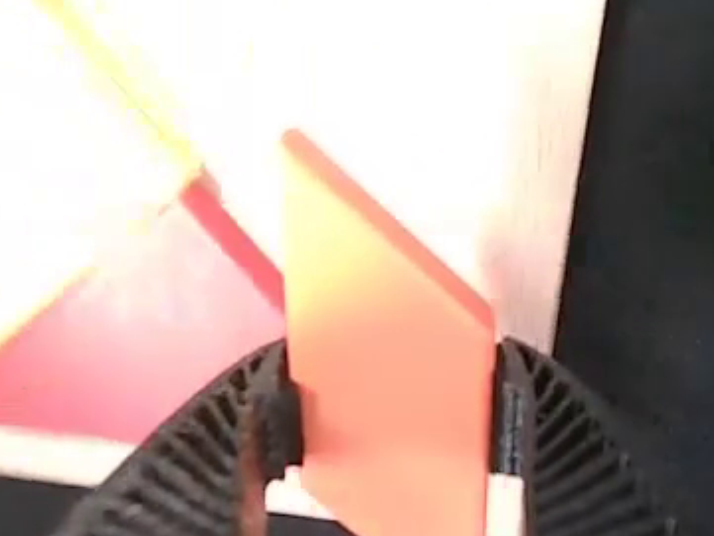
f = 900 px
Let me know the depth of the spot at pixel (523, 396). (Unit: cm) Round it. About 12cm.
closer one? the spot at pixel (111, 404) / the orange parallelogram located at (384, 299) The orange parallelogram located at (384, 299).
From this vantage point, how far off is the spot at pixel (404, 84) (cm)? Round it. About 14cm.
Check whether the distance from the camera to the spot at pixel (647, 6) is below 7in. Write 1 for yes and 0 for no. 1
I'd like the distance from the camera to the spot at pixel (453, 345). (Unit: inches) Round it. About 5in.
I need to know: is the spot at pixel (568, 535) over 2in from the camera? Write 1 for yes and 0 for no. 1
